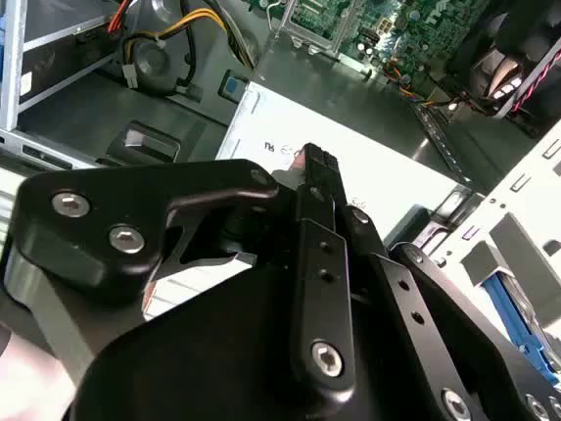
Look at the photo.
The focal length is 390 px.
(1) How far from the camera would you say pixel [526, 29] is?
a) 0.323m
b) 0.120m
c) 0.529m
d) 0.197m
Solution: d
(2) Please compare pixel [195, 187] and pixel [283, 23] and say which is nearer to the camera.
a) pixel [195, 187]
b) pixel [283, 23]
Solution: a
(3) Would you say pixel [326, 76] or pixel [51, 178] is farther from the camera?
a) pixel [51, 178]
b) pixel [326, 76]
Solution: b
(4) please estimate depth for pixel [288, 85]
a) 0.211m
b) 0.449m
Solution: a
